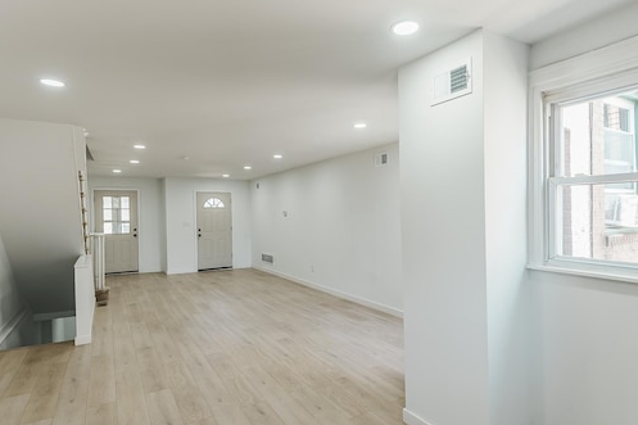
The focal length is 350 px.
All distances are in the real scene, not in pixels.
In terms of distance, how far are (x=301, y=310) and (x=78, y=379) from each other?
2.82m

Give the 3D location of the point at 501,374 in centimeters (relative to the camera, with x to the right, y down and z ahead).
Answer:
(102, 90, 191)

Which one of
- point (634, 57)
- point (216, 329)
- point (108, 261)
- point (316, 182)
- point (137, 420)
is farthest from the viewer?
point (108, 261)

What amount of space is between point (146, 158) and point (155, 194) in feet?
10.7

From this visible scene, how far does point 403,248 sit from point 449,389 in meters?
0.90

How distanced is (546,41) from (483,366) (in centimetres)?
190

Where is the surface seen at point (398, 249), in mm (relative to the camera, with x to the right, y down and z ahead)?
(1110, 515, 4812)

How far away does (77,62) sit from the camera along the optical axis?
7.55ft

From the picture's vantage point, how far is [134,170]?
24.2ft

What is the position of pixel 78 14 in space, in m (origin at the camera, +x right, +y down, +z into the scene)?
(-1.14, -0.94, 1.76)

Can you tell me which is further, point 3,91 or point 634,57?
point 3,91

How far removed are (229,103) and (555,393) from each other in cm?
315

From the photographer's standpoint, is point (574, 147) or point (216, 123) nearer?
point (574, 147)

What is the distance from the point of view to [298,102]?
3.08 meters

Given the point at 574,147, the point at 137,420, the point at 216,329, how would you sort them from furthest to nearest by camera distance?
the point at 216,329
the point at 137,420
the point at 574,147

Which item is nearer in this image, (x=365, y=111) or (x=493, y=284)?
(x=493, y=284)

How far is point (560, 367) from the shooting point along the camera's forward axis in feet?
6.38

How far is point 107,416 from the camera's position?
8.47 ft

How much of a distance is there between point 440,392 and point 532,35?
2175 mm

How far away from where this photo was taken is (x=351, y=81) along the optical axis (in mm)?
2621

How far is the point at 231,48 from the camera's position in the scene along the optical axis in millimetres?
2106

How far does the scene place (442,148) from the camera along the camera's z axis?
2084mm

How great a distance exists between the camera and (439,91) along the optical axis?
2.09 m
